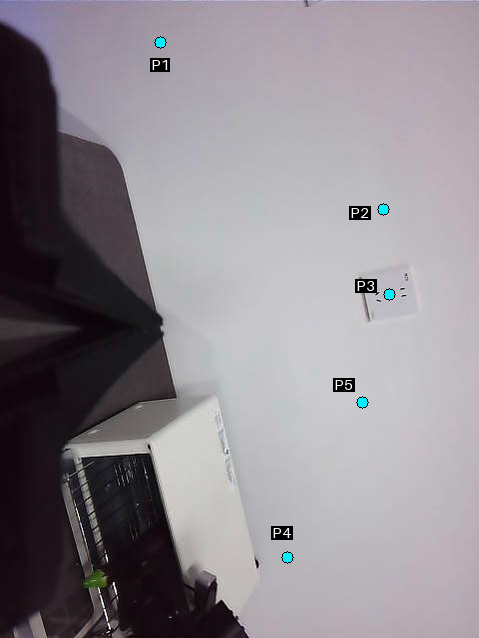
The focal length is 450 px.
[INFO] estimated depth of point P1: 919 mm
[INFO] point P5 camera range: 886 mm
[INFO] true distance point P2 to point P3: 152 mm
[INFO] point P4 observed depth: 1016 mm
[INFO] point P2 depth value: 812 mm
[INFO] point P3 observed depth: 831 mm
